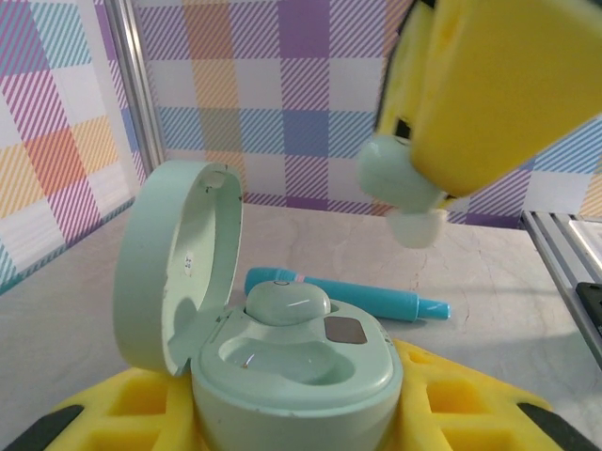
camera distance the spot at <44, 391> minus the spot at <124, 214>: -0.332 metres
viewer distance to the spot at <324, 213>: 0.665 metres
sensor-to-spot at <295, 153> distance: 0.723 metres
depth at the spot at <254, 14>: 0.623 metres
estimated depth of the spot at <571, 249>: 0.542 metres
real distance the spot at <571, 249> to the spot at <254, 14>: 0.626 metres
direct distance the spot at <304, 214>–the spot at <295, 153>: 0.136 metres
